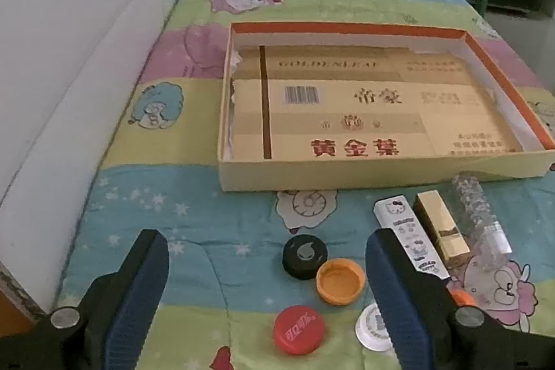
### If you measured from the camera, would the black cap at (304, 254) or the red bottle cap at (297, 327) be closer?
the red bottle cap

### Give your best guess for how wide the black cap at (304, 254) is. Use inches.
1.2 inches

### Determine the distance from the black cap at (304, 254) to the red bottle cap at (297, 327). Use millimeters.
52 millimeters

